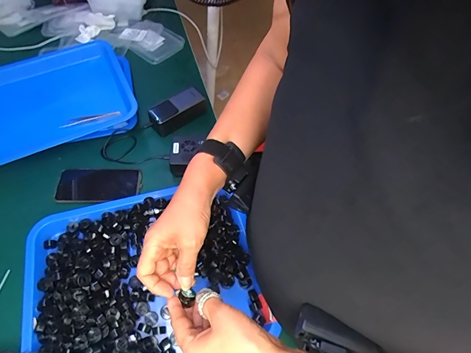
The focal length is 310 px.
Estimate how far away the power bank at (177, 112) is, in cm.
69.2
